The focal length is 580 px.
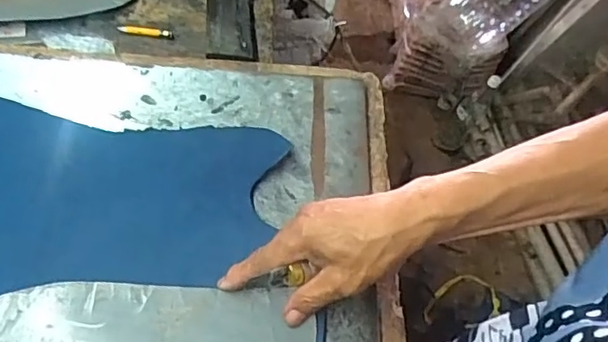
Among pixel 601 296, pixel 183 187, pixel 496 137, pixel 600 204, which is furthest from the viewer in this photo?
pixel 496 137

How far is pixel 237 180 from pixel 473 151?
1.416 metres

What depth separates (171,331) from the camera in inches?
17.13

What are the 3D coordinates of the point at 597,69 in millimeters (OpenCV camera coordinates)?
(910, -315, 1813)

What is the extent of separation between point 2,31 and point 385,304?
48.6cm

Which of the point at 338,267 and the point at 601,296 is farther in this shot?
the point at 338,267

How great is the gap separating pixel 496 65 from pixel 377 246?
4.985 ft

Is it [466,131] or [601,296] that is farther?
[466,131]

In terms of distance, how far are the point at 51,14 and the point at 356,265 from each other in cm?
45.3

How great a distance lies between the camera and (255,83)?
0.580 metres

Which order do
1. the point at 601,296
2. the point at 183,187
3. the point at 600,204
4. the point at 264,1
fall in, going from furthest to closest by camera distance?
the point at 264,1 > the point at 183,187 > the point at 600,204 > the point at 601,296

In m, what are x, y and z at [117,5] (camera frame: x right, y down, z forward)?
(-0.216, -0.192, 0.655)

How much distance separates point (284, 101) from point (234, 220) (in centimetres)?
14.1

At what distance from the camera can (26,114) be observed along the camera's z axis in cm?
51.3

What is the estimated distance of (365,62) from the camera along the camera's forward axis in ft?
6.364

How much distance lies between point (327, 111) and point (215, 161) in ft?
0.408

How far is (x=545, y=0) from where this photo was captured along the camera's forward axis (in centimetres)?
169.2

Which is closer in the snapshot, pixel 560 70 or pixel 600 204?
pixel 600 204

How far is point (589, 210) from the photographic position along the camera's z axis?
406 mm

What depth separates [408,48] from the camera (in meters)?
1.766

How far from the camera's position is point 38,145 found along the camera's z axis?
508 millimetres

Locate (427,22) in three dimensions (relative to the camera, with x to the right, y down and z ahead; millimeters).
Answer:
(387, -468, 1812)

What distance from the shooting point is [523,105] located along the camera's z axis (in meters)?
1.844
